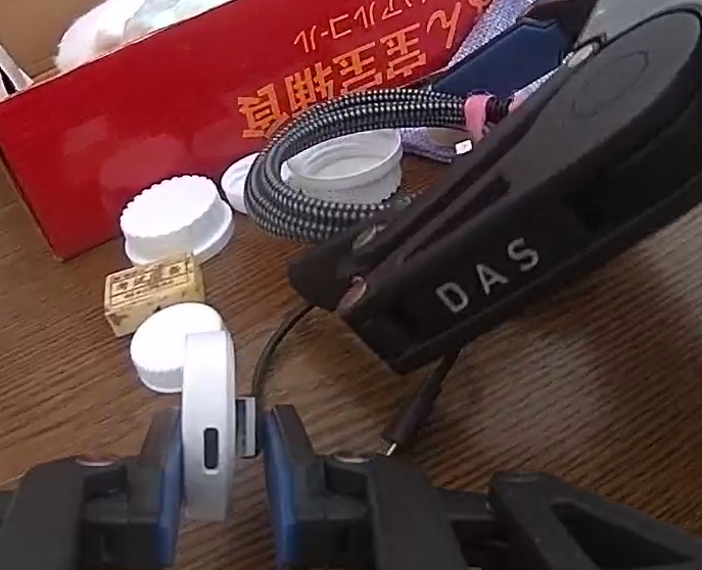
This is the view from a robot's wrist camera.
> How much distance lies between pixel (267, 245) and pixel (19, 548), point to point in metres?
Somewhere around 0.19 m.
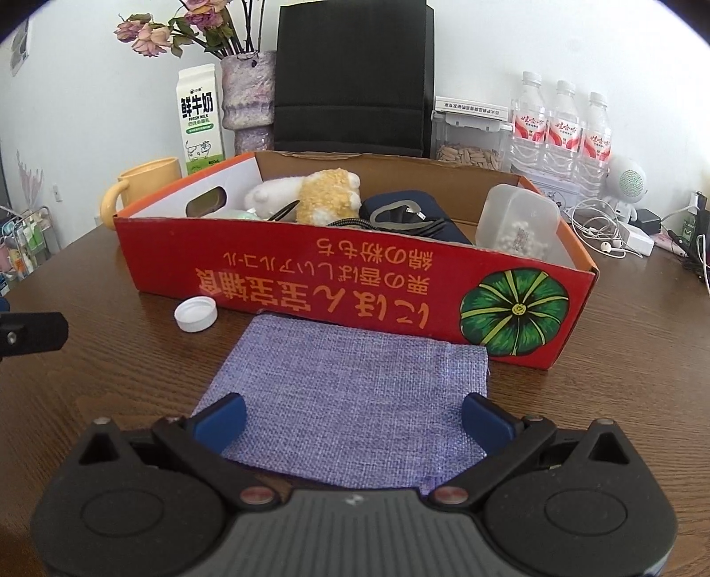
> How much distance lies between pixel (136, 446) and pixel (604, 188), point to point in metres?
Somewhere around 0.66 m.
